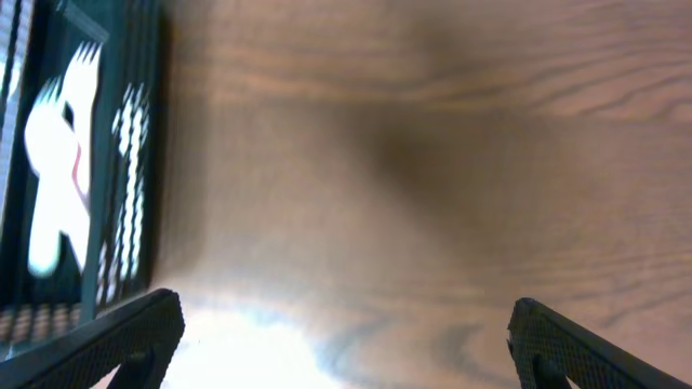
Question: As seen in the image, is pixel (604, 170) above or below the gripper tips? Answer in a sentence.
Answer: Pixel (604, 170) appears above the gripper tips in the image.

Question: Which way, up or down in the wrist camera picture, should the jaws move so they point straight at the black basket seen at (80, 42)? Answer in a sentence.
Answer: The gripper should go up.

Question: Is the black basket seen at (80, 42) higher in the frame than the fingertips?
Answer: Yes.

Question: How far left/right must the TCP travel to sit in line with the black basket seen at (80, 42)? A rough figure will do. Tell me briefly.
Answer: Estimate: 23cm to the left.

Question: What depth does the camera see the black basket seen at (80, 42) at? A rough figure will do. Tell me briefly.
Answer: 30cm from the camera.

